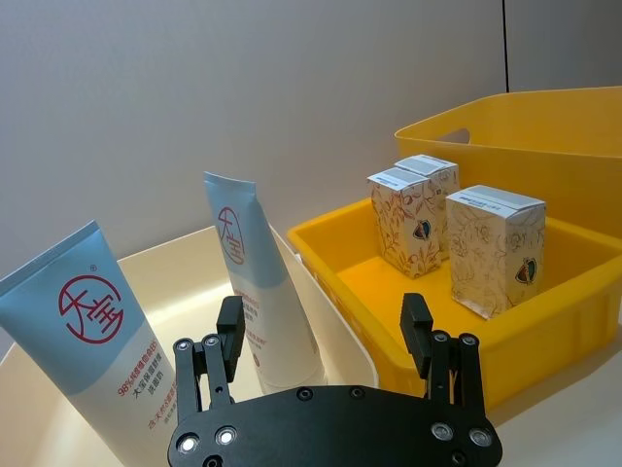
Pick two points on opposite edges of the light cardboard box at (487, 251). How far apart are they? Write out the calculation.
True size ~ 6.8 cm
Edges: (450, 251), (542, 251)
Size in the image = 542 - 450 = 92 px
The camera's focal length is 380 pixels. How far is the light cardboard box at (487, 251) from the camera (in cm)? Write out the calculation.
Depth = focal length * true size / size in the image = 380 * 6.8 / 92 = 28.1 cm
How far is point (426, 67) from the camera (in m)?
0.508
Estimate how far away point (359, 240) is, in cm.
43.2
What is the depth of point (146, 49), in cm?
39.2
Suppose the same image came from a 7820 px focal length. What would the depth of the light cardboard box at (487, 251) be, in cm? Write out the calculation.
Depth = focal length * true size / size in the image = 7820 * 6.8 / 92 = 578.0 cm
